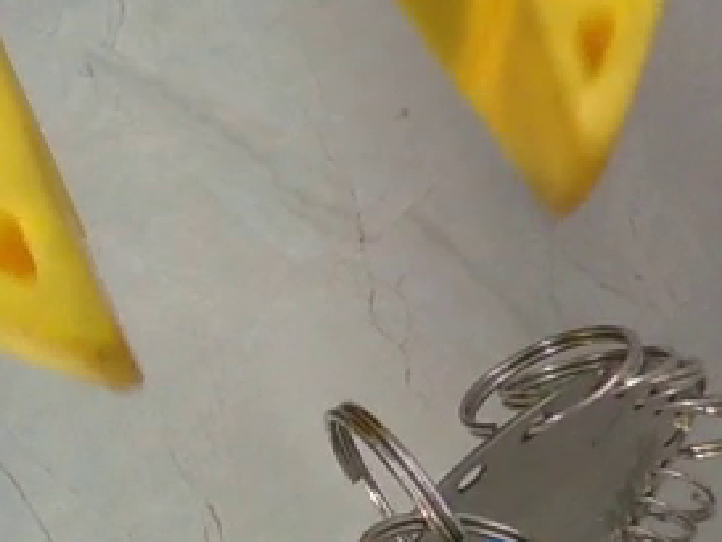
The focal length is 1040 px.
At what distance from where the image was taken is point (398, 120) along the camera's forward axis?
361 millimetres

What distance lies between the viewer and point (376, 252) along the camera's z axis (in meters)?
0.33

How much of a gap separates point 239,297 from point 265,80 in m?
0.09

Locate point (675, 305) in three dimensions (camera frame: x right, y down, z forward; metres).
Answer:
(0.099, 0.011, 0.320)

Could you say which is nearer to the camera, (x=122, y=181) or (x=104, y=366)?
(x=104, y=366)

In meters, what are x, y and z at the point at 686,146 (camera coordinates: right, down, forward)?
(0.113, -0.043, 0.352)

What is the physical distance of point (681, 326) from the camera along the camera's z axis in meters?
0.32

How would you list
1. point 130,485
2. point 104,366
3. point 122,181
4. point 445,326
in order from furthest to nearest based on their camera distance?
point 122,181, point 445,326, point 130,485, point 104,366

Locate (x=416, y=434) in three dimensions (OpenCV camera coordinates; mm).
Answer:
(16, 47, 300)

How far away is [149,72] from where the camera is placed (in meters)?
0.37

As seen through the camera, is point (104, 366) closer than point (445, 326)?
Yes

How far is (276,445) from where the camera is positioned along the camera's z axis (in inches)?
11.79

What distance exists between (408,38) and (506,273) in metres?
0.10

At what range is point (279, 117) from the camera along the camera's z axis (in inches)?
14.25

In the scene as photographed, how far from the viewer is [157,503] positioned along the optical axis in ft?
0.95

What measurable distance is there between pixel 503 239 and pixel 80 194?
138 millimetres

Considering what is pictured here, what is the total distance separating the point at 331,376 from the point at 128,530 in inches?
2.74

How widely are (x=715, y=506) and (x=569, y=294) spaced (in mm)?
78

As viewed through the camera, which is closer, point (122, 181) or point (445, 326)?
point (445, 326)

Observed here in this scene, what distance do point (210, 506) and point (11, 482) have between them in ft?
0.18

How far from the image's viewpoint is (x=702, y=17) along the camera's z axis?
385 millimetres

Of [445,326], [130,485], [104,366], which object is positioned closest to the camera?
[104,366]

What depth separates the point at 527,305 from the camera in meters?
0.32
